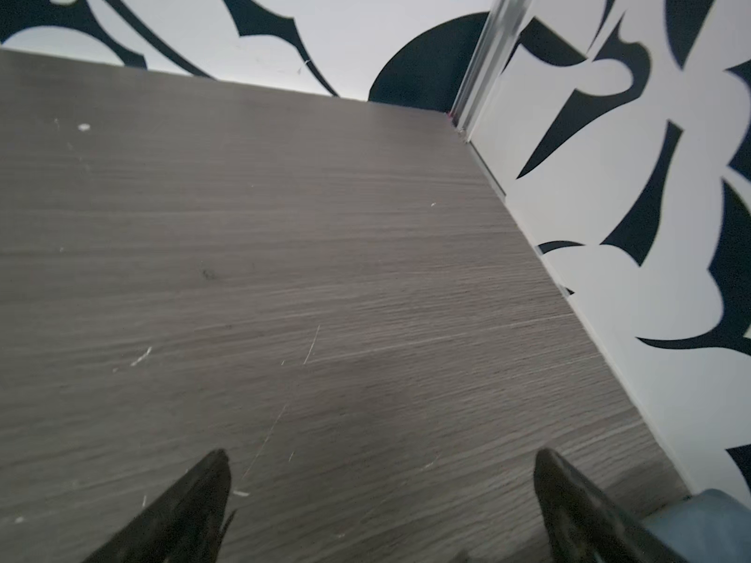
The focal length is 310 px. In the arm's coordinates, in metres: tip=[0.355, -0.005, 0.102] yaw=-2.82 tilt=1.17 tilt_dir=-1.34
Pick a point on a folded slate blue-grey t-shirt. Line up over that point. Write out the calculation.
Folded slate blue-grey t-shirt: pixel (715, 527)
Spot straight below the gripper: (348, 505)
Offset right in the image ≈ 0.198 m
Offset up in the image ≈ -0.009 m
Image right, in the arm's axes = (cos(yaw), sin(yaw)) = (cos(-2.82), sin(-2.82)) = (-0.949, -0.316)
Image up, in the arm's axes = (-sin(yaw), cos(yaw)) = (0.316, -0.949)
Move = offset right * image right + offset up * image up = 0.198 * (-0.949, -0.316) + (-0.009) * (0.316, -0.949) = (-0.191, -0.054) m
Goal = tip + move = (0.355, -0.005) + (-0.191, -0.054) = (0.164, -0.059) m
Distance to move = sqrt((-0.191)^2 + (-0.054)^2) = 0.198 m
Lined up to begin with (within 0.02 m)? 0.198 >= 0.02, so no
